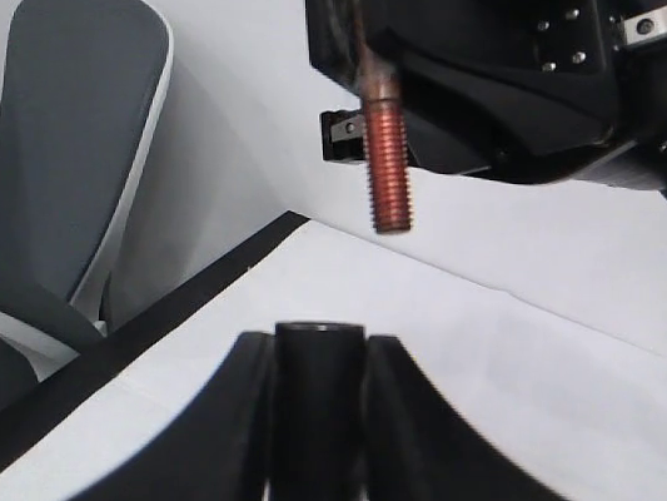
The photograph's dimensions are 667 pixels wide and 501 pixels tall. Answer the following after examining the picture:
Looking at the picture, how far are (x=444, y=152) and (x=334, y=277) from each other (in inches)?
21.01

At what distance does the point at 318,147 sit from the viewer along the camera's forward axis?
0.776 metres

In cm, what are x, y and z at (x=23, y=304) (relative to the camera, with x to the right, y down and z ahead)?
(-25.4, 4.4, 50.3)

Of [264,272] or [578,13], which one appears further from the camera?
[264,272]

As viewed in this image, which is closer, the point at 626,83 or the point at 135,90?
the point at 626,83

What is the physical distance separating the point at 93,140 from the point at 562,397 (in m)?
0.559

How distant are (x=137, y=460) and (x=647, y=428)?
0.628m

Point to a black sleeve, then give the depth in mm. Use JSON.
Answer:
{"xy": [315, 440], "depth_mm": 104}

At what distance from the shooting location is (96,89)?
69.4 cm

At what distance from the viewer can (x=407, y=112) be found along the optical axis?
16.6 cm

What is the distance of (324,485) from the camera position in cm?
10.4

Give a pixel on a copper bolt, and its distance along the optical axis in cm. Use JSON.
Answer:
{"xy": [386, 154], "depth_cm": 13.5}

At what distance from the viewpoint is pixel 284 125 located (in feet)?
2.572

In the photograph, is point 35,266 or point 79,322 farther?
point 35,266

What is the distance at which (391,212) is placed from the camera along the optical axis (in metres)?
0.133

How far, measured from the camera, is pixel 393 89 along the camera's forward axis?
0.138m

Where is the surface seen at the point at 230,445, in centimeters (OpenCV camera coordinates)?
(-1.3, 2.4, 7.9)

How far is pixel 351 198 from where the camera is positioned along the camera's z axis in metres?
0.792

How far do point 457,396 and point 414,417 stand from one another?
1.721 feet
